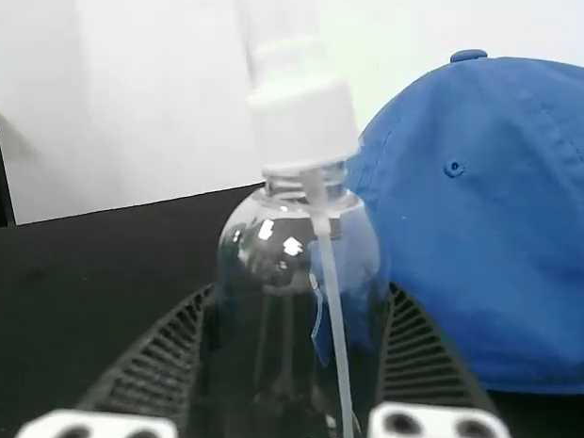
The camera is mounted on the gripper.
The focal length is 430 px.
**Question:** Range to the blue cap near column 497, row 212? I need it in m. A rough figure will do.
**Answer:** ~0.15 m

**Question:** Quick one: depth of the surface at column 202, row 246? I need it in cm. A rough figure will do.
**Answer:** ~26 cm

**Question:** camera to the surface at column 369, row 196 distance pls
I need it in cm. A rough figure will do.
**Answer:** ~17 cm

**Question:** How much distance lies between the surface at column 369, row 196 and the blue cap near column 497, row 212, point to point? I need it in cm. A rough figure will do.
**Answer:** ~5 cm

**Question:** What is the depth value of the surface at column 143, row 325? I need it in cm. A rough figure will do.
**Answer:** ~20 cm

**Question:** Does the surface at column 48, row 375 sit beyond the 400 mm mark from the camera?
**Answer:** No

